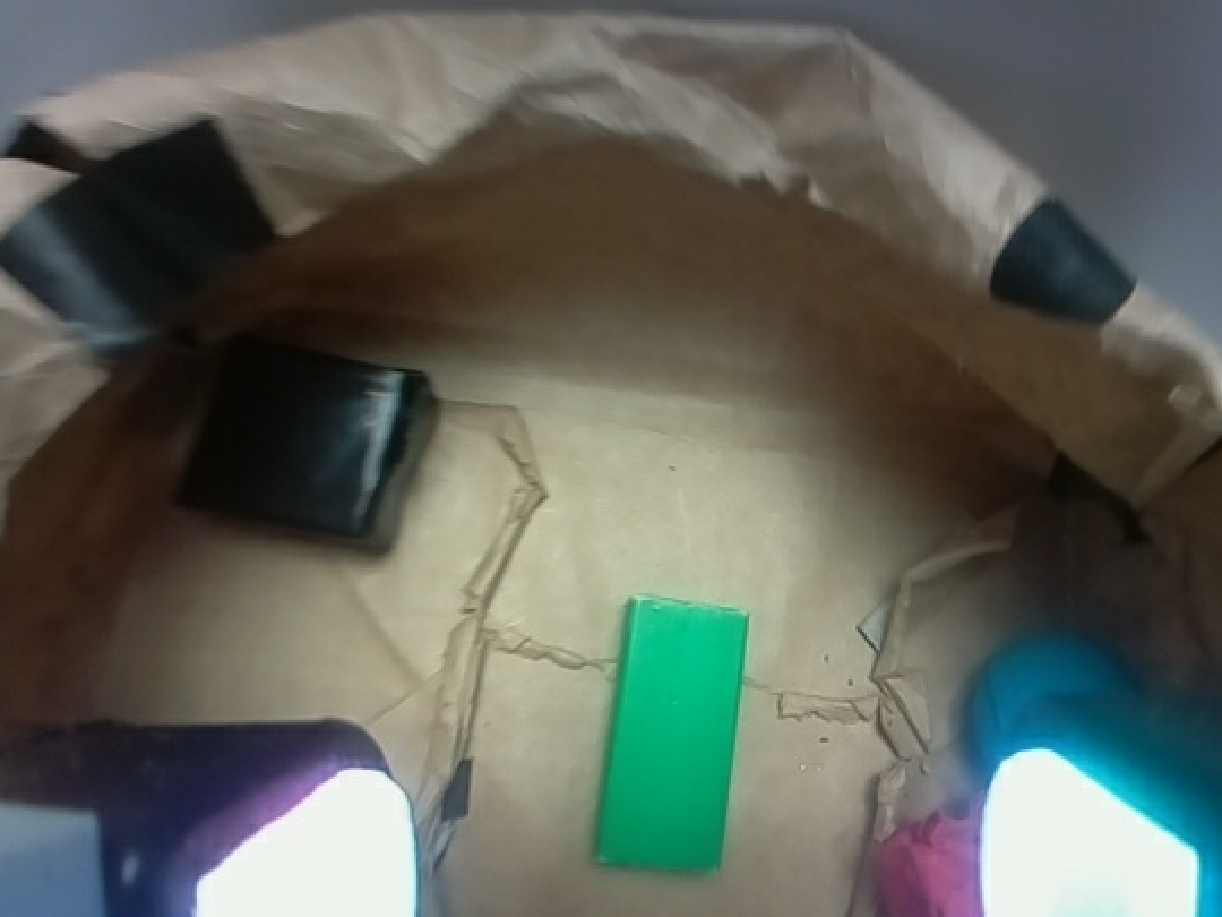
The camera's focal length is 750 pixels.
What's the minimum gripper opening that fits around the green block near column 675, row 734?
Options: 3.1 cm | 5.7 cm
3.1 cm
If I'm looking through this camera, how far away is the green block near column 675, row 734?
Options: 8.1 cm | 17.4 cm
17.4 cm
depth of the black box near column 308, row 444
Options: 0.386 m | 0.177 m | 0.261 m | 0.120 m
0.177 m
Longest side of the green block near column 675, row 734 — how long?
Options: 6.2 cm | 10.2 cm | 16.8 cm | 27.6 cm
6.2 cm
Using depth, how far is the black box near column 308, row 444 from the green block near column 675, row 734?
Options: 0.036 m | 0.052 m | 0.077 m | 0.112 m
0.112 m
